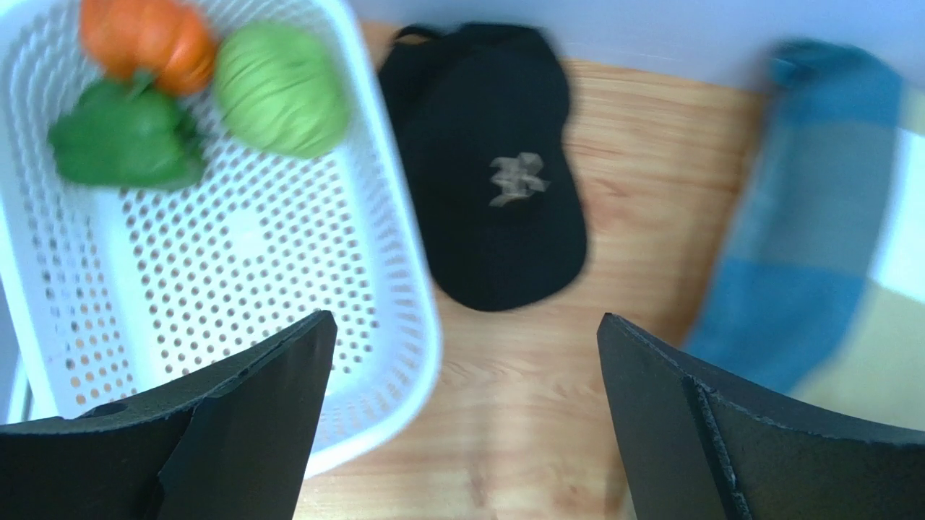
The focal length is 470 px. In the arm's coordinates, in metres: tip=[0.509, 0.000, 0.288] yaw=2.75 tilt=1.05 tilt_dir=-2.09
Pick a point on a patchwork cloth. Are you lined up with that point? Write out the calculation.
Patchwork cloth: pixel (811, 323)
Where the gripper would land, going straight down: (405, 334)
Error right in the picture ≈ 0.306 m
Error up in the picture ≈ 0.011 m
Picture right, in the arm's axes = (cos(yaw), sin(yaw)) = (cos(2.75), sin(2.75)) = (-0.924, 0.382)
Picture up, in the arm's axes = (-sin(yaw), cos(yaw)) = (-0.382, -0.924)
Move = error right × picture right + error up × picture up = 0.306 × (-0.924, 0.382) + 0.011 × (-0.382, -0.924) = (-0.287, 0.107) m
New position = tip + move = (0.509, 0.000) + (-0.287, 0.107) = (0.222, 0.107) m
Length of the move = √((-0.287)² + 0.107²) = 0.306 m
Lined up (within 0.02 m)? 0.306 ≥ 0.02, so no
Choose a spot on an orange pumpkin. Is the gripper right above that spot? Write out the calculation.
Orange pumpkin: pixel (142, 35)
Where the gripper would land, going straight down: (405, 334)
Error right in the picture ≈ -0.177 m
Error up in the picture ≈ 0.181 m
Picture right, in the arm's axes = (cos(yaw), sin(yaw)) = (cos(2.75), sin(2.75)) = (-0.924, 0.382)
Picture up, in the arm's axes = (-sin(yaw), cos(yaw)) = (-0.382, -0.924)
Move = error right × picture right + error up × picture up = -0.177 × (-0.924, 0.382) + 0.181 × (-0.382, -0.924) = (0.094, -0.235) m
New position = tip + move = (0.509, 0.000) + (0.094, -0.235) = (0.603, -0.235) m
Length of the move = √(0.094² + (-0.235)²) = 0.253 m
Lined up (within 0.02 m)? 0.253 ≥ 0.02, so no
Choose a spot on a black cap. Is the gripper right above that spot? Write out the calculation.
Black cap: pixel (473, 84)
Where the gripper would land, going straight down: (405, 334)
Error right in the picture ≈ 0.040 m
Error up in the picture ≈ 0.186 m
Picture right, in the arm's axes = (cos(yaw), sin(yaw)) = (cos(2.75), sin(2.75)) = (-0.924, 0.382)
Picture up, in the arm's axes = (-sin(yaw), cos(yaw)) = (-0.382, -0.924)
Move = error right × picture right + error up × picture up = 0.040 × (-0.924, 0.382) + 0.186 × (-0.382, -0.924) = (-0.108, -0.157) m
New position = tip + move = (0.509, 0.000) + (-0.108, -0.157) = (0.401, -0.157) m
Length of the move = √((-0.108)² + (-0.157)²) = 0.191 m
Lined up (within 0.02 m)? 0.191 ≥ 0.02, so no
